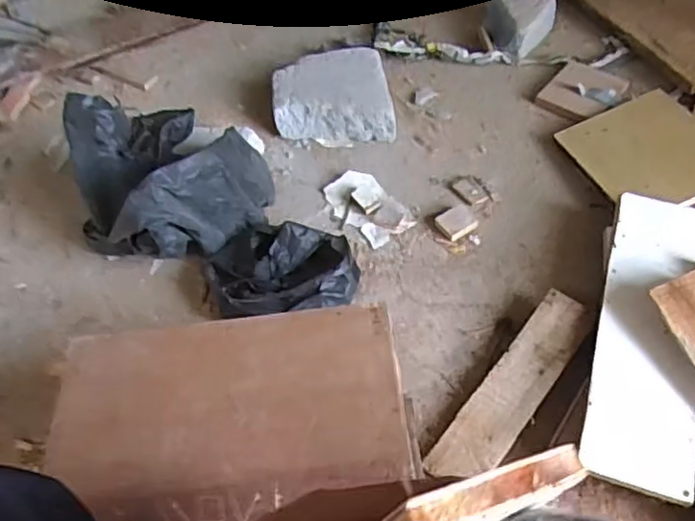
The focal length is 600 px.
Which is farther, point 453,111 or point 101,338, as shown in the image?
point 453,111

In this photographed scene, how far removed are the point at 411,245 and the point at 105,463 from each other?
0.52m

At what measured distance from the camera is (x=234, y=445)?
530 millimetres

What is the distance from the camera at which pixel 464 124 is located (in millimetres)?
1028

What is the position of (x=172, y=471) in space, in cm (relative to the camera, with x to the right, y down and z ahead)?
(-15.0, 18.1, 51.9)

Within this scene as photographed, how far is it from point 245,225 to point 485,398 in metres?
0.41

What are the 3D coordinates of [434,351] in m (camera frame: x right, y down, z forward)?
(0.116, 0.121, 0.798)

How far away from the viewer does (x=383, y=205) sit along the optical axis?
940mm

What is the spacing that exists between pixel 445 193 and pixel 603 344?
34.8cm

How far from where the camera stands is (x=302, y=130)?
1038 mm

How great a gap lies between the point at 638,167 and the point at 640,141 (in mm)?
53

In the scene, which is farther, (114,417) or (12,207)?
(12,207)

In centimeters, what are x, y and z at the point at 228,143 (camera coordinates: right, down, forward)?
(-16.2, -15.9, 82.2)

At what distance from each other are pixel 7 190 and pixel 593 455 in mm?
995

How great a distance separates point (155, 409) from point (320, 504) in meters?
0.28

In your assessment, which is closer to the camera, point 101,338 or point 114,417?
point 114,417

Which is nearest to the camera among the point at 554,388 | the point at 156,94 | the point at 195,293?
the point at 554,388

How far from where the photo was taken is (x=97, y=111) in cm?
79.7

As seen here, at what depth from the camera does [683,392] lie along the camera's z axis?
0.67m

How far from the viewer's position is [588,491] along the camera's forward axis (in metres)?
0.67

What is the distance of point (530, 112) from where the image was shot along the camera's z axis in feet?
3.36

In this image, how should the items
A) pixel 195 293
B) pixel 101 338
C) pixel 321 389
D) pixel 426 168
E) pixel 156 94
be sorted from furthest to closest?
pixel 156 94 > pixel 426 168 > pixel 195 293 > pixel 101 338 > pixel 321 389

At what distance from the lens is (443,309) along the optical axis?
835mm
